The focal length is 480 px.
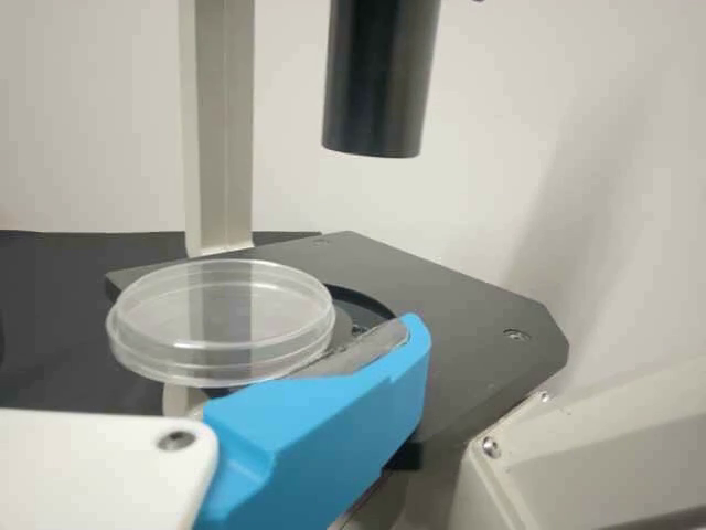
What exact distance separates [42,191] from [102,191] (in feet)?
0.32

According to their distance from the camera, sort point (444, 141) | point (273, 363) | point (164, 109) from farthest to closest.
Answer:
1. point (164, 109)
2. point (444, 141)
3. point (273, 363)

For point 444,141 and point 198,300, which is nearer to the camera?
point 198,300

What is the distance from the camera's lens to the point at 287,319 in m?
0.19

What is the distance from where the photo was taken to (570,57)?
1.080 feet

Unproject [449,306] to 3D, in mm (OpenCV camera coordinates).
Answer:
(50, 20, 237)

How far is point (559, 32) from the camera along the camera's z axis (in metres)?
0.33

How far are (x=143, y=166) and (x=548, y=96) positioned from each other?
2.352ft

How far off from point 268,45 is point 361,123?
1.437 feet

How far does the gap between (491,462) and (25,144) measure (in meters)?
0.92

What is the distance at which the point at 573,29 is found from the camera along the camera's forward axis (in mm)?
324

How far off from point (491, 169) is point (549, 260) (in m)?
0.09

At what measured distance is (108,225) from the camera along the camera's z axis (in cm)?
88.6

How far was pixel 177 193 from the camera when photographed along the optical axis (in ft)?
2.88

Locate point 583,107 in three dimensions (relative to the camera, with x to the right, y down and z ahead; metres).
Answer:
(0.159, -0.107, 0.328)

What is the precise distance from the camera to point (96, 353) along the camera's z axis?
0.51m

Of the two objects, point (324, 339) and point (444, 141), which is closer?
point (324, 339)

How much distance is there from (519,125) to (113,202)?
748mm

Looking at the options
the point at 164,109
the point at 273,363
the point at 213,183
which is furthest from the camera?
the point at 164,109

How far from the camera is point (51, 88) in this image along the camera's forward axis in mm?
791

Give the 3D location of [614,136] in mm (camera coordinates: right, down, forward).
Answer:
(173, -84, 316)

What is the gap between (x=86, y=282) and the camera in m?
0.68

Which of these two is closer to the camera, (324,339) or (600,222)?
(324,339)
